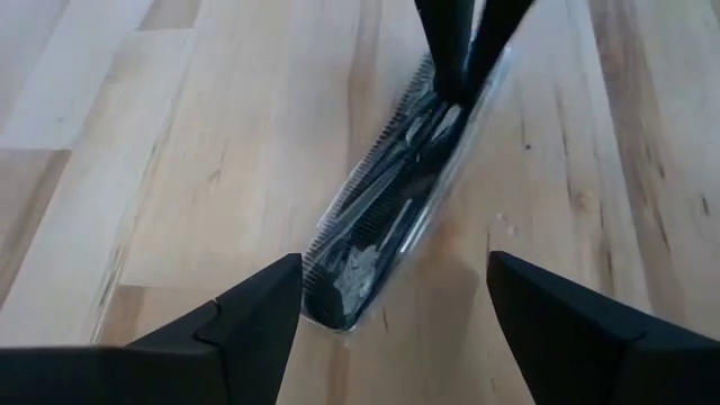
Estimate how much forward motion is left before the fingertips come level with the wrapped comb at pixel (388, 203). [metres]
0.020 m
